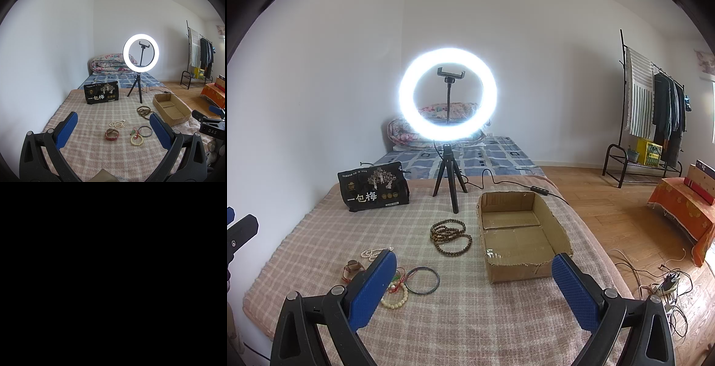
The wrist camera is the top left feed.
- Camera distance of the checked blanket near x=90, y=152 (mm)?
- Close to 264mm.
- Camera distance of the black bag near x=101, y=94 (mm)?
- Close to 590mm.
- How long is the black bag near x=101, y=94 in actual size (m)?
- About 0.236m, I think.
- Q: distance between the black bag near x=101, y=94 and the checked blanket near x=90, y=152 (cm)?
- Best guess: 39.1cm.
